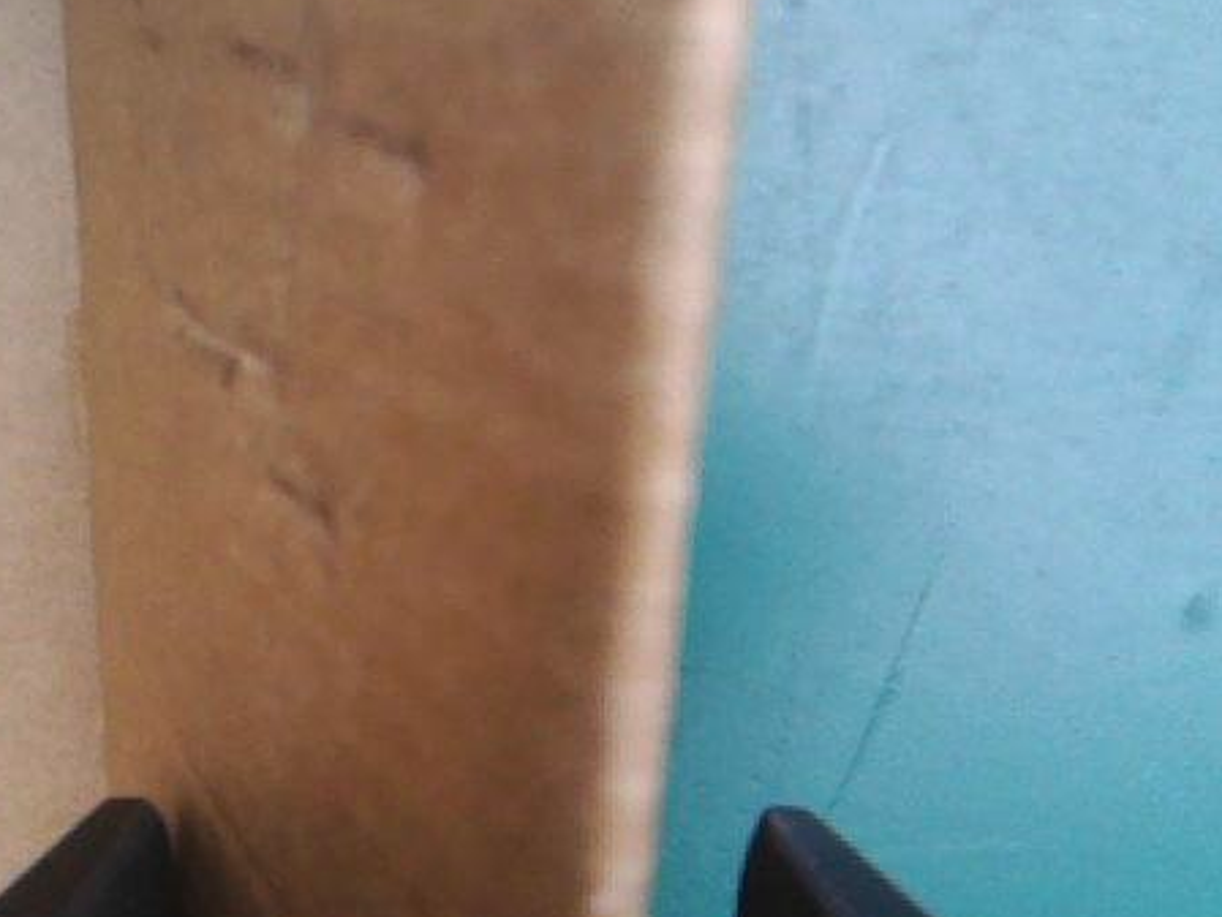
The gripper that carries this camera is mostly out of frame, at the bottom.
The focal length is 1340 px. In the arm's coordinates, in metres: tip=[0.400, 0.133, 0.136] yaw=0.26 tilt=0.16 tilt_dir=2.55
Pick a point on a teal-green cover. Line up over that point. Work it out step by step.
Teal-green cover: at (1002, 621)
Spot straight below the gripper: (489, 706)
Error right in the picture ≈ 0.062 m
Error up in the picture ≈ 0.014 m
Picture right, in the arm's axes = (cos(yaw), sin(yaw)) = (cos(0.26), sin(0.26)) = (0.966, 0.257)
Picture up, in the arm's axes = (-sin(yaw), cos(yaw)) = (-0.257, 0.966)
Move = error right · picture right + error up · picture up = 0.062 · (0.966, 0.257) + 0.014 · (-0.257, 0.966) = (0.056, 0.029) m
Target = tip + move = (0.400, 0.133) + (0.056, 0.029) = (0.456, 0.162) m
Length of the move = √(0.056² + 0.029²) = 0.063 m
Lined up before moving (within 0.02 m)? 0.063 ≥ 0.02, so no
